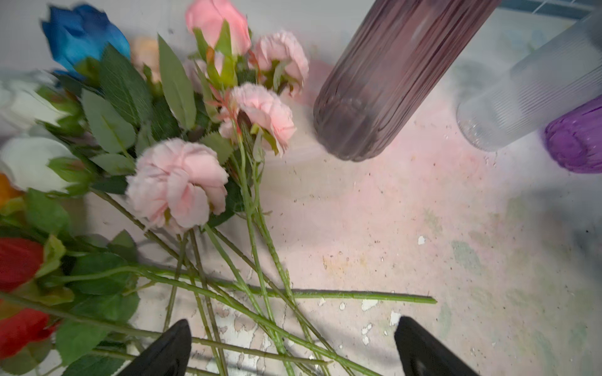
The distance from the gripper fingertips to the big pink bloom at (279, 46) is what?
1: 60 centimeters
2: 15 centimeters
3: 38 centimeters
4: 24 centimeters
4
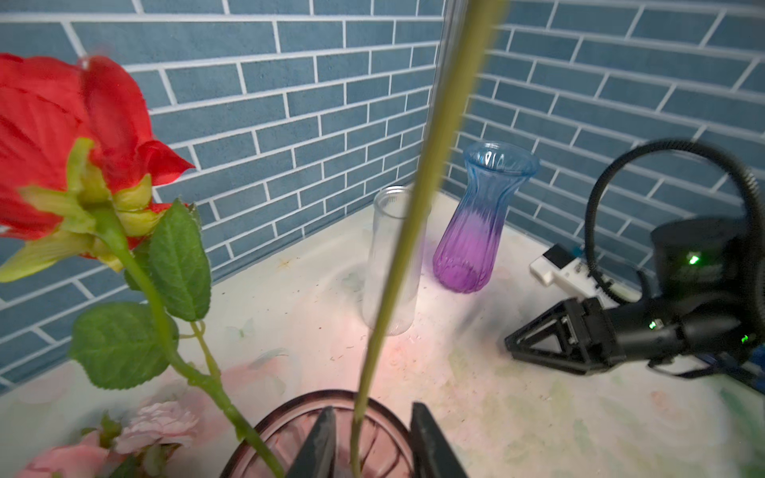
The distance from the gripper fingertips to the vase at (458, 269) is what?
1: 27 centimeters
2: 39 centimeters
2
